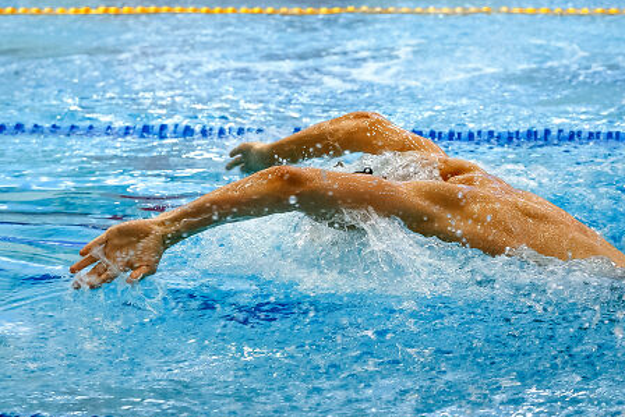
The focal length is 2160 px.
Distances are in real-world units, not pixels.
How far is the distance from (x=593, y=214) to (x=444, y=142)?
5.41ft

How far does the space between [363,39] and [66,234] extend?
4.62 m

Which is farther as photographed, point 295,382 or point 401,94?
point 401,94

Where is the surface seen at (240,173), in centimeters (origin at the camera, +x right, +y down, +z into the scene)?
(-22, -11, 672)

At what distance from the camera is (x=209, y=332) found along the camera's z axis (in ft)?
17.9

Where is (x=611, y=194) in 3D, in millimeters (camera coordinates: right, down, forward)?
(964, -45, 6920)

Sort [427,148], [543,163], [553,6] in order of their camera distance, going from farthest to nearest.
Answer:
[553,6] > [543,163] > [427,148]

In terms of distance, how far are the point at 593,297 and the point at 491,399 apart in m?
0.60

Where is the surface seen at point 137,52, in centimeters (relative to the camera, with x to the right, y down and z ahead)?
(-88, -78, 1082)

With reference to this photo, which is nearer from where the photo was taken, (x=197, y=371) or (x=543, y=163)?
(x=197, y=371)

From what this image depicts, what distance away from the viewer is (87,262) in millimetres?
4840

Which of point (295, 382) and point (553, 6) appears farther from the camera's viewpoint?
point (553, 6)

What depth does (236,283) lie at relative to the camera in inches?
230

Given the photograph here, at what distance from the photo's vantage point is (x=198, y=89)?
9535 millimetres

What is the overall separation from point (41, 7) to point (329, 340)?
7623 mm

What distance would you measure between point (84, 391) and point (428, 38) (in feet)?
20.7

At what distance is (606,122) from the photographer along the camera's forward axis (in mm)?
8472

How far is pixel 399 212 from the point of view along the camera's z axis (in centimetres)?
505

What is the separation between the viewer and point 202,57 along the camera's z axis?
10533mm

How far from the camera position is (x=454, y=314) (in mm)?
5462

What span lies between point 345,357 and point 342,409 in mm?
399

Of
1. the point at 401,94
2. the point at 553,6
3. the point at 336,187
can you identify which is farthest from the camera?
the point at 553,6

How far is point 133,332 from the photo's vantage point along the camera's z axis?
5.46 m
